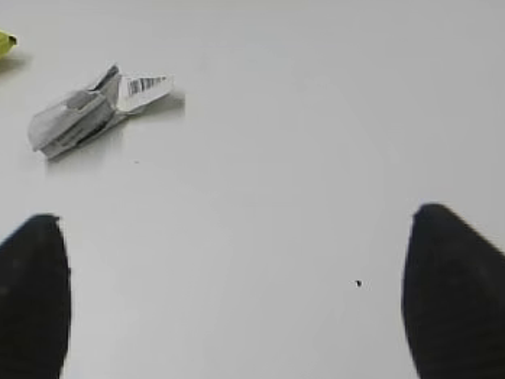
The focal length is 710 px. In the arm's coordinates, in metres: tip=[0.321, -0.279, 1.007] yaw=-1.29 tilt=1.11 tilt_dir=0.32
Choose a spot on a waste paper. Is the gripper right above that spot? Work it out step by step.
Waste paper: pixel (84, 116)
Spot straight below the gripper: below the picture
Error right in the picture ≈ -0.098 m
Error up in the picture ≈ 0.195 m
Picture right, in the arm's axes = (cos(yaw), sin(yaw)) = (cos(-1.29), sin(-1.29)) = (0.277, -0.961)
Picture up, in the arm's axes = (-sin(yaw), cos(yaw)) = (0.961, 0.277)
Move = error right × picture right + error up × picture up = -0.098 × (0.277, -0.961) + 0.195 × (0.961, 0.277) = (0.160, 0.148) m
Goal = tip + move = (0.321, -0.279) + (0.160, 0.148) = (0.481, -0.131) m
Distance to move = √(0.160² + 0.148²) = 0.218 m
Lined up (within 0.02 m)? 0.218 ≥ 0.02, so no
